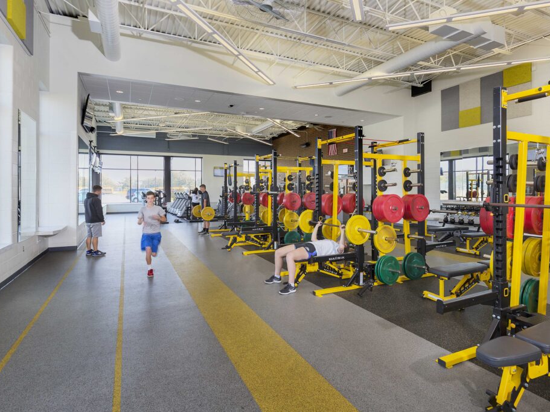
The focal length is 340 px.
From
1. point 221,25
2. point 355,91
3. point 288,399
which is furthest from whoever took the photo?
point 355,91

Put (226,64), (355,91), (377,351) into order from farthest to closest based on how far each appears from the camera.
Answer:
(355,91)
(226,64)
(377,351)

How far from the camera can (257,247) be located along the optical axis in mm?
7167

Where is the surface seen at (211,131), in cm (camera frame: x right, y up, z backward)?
(-299, 352, -1600)

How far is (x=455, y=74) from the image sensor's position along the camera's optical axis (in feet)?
29.7

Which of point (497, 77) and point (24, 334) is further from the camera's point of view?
point (497, 77)

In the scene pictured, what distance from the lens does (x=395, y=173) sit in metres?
10.5

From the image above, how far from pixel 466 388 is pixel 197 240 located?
6856mm

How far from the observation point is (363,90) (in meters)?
9.57

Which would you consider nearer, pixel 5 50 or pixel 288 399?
pixel 288 399

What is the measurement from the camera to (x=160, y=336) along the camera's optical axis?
2823 millimetres

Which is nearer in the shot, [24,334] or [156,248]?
[24,334]

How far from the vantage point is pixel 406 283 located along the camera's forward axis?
4383 mm

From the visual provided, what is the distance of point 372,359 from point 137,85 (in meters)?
7.40

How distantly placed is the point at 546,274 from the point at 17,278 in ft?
19.8

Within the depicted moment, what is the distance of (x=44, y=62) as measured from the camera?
598cm

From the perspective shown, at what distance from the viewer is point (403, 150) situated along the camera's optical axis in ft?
34.3

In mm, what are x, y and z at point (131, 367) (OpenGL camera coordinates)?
(-978, -1104, -2322)

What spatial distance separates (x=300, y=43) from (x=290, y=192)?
337 centimetres

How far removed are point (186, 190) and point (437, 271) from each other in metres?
16.1

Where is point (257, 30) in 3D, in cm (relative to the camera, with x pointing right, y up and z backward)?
(-34, 349, -668)

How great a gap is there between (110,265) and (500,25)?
28.2 feet

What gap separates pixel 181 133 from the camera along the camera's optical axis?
16.4 metres
